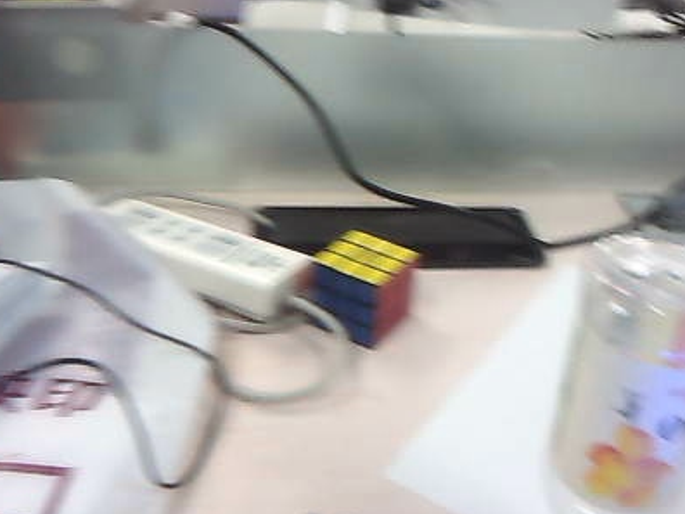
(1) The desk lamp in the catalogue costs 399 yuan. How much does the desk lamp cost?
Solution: 399 yuan
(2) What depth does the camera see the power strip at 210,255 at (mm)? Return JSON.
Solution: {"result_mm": 600}
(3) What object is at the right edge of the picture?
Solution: A clear plastic bottle
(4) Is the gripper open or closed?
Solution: The gripper isn't visible in this picture, so it can't be determined.
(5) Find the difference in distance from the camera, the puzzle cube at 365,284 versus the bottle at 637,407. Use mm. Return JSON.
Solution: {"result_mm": 242}
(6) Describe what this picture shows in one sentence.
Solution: A blurry view of a pale desk with a puzzle cube beside a white power strip, a flat black object, cables, a white bag, a white sheet and a clear bottle.
